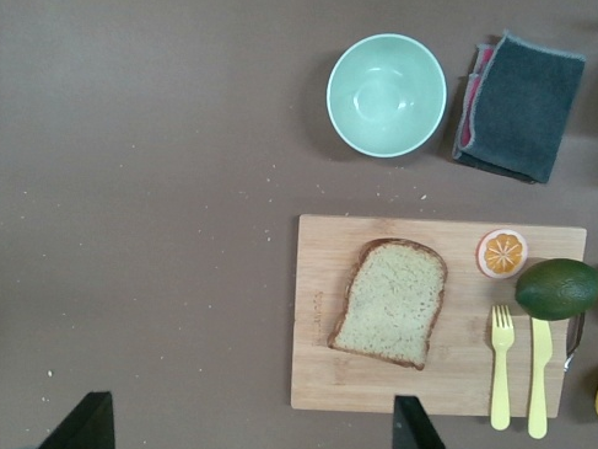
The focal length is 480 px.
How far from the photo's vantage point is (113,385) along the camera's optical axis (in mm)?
581

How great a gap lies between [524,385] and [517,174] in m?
0.255

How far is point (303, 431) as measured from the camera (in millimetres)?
593

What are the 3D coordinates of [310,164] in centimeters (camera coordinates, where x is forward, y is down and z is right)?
(54.1, -6.8, 1.2)

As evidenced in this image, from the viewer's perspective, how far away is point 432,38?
1.709 ft

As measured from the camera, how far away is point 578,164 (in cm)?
54.3

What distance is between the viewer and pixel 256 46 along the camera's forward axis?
520 millimetres

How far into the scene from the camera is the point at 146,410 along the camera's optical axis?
0.587 metres

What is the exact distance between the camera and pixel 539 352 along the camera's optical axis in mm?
562

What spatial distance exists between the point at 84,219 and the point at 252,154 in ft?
0.694

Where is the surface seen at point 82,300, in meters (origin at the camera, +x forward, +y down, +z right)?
(0.564, 0.092, -0.261)

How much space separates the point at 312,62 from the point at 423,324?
12.51 inches

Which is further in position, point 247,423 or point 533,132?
point 247,423

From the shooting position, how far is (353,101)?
0.516 meters

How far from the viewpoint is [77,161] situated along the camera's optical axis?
0.537 meters

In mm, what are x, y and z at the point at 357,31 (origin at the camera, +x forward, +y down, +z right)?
(519, -209, 64)

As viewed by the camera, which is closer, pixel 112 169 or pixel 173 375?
pixel 112 169

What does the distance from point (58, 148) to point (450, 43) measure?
0.452 meters

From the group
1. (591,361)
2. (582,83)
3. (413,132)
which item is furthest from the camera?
(591,361)

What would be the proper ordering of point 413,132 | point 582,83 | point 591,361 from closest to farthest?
1. point 413,132
2. point 582,83
3. point 591,361

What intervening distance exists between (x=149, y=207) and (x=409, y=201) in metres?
0.300

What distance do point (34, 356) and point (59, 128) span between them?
28.0 cm

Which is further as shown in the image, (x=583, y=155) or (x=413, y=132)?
(x=583, y=155)
